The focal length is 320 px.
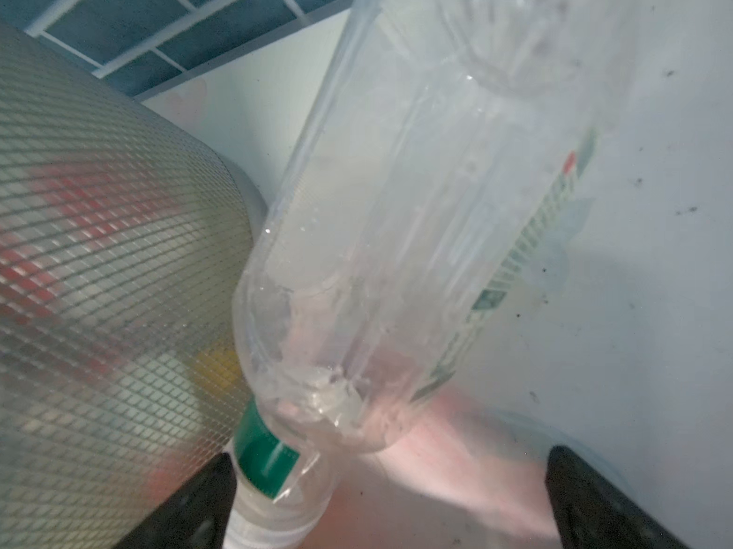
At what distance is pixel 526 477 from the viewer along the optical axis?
96 mm

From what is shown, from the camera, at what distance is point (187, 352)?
110mm

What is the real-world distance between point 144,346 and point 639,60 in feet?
0.57

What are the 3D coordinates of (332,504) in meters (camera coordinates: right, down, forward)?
(-0.013, 0.088, 0.128)

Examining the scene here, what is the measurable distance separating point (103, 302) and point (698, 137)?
17.3cm

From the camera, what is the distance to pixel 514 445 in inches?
3.89

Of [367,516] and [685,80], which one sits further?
[367,516]

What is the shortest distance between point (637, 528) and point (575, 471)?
0.059ft

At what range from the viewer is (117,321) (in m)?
0.09

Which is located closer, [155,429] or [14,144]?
[14,144]

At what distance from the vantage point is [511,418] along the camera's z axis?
100 millimetres

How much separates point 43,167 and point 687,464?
0.596 feet

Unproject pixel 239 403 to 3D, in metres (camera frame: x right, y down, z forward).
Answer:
(-0.051, 0.050, 0.131)

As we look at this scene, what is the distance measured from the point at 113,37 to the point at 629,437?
372 millimetres

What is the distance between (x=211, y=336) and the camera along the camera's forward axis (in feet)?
0.38

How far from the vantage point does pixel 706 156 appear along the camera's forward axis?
0.09m

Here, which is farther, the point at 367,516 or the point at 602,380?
the point at 367,516

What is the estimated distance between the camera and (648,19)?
3.87 inches

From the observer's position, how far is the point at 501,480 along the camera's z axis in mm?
99

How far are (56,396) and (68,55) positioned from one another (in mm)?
312

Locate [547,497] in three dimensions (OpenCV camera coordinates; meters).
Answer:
(0.056, 0.065, 0.092)
